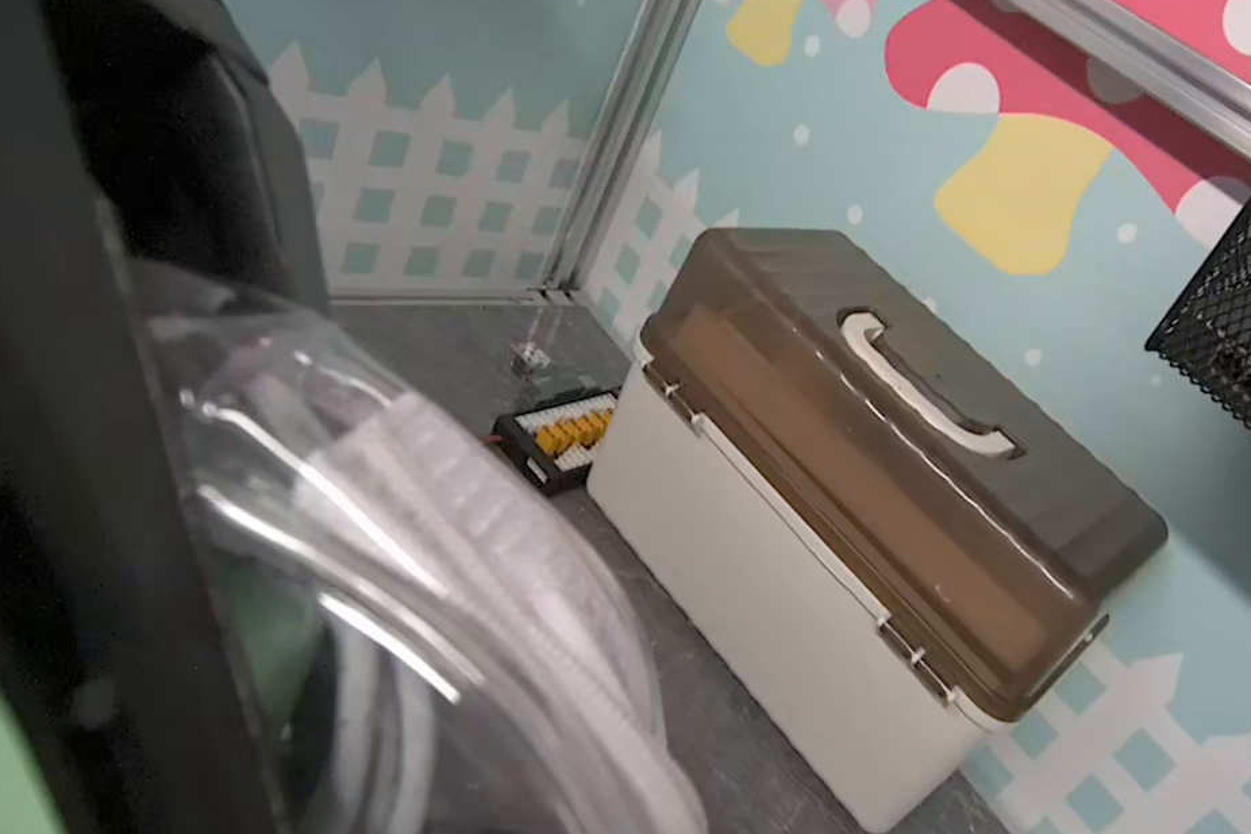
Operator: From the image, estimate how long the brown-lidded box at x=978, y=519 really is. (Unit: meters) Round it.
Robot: 0.32 m
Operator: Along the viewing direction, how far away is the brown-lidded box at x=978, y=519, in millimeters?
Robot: 487 mm
